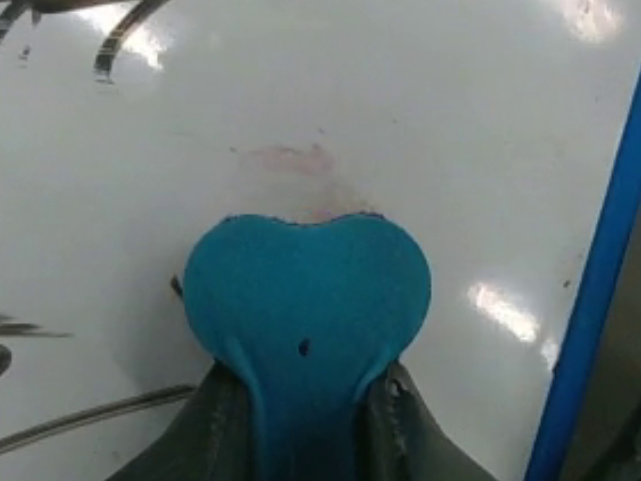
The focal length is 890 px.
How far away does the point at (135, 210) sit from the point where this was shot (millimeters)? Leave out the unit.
148
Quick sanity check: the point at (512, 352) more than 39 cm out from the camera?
No
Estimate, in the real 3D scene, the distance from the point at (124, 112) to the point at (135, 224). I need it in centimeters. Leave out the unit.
1.8
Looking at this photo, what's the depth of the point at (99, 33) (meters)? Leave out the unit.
0.144
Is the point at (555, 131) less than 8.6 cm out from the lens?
No
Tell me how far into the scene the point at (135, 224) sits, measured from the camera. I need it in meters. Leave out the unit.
0.148
